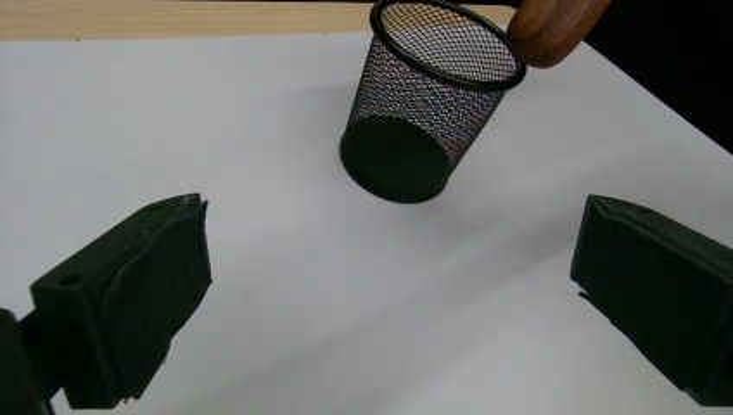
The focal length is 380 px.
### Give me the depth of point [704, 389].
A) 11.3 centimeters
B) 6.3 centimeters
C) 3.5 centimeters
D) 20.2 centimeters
B)

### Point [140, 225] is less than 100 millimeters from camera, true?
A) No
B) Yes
B)

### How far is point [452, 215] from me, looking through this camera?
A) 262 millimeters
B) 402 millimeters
A)

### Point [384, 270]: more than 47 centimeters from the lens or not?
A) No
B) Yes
A)

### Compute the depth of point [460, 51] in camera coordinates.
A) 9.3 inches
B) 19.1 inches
A)

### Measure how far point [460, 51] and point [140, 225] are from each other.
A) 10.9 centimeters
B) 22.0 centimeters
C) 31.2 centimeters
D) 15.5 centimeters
B)

